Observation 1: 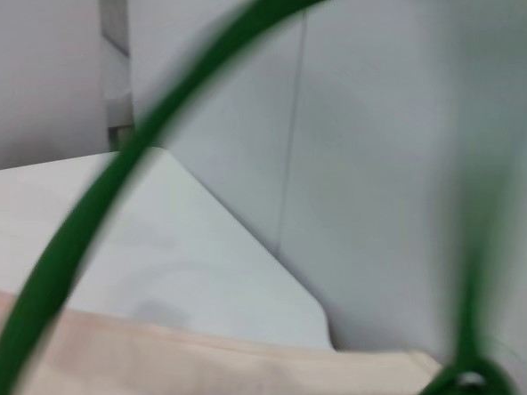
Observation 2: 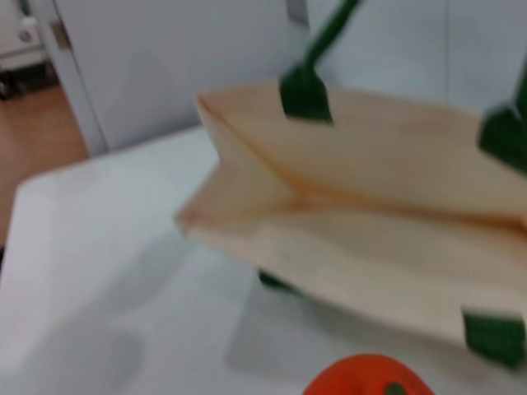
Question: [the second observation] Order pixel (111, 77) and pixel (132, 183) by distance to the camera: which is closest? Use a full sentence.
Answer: Of the two, pixel (111, 77) and pixel (132, 183), the one nearest the camera is pixel (132, 183).

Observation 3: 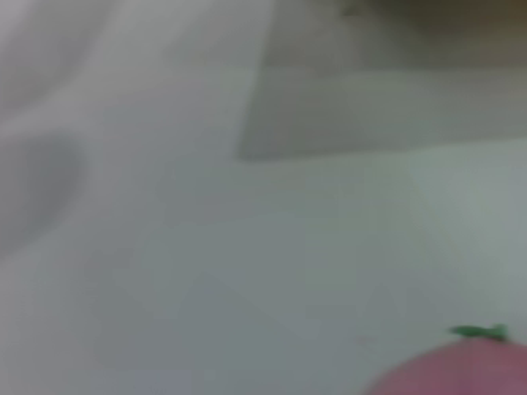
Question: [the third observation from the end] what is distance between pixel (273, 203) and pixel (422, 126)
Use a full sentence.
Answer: The straight-line distance between pixel (273, 203) and pixel (422, 126) is 9.3 inches.

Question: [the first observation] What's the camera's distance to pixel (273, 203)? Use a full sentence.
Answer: The depth of pixel (273, 203) is 22.7 inches.

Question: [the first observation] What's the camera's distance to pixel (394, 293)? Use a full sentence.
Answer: The depth of pixel (394, 293) is 17.2 inches.

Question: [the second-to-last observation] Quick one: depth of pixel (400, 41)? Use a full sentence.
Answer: Pixel (400, 41) has a depth from the camera of 29.0 inches.

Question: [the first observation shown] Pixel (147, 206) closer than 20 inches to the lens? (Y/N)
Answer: N.

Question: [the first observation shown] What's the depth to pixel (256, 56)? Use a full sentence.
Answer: The distance from the camera to pixel (256, 56) is 21.1 inches.

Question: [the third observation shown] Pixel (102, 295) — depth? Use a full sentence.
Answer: In camera coordinates, pixel (102, 295) has a depth of 14.3 inches.

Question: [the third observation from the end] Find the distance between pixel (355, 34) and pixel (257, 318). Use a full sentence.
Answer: The estimated distance from pixel (257, 318) to pixel (355, 34) is 10.6 inches.

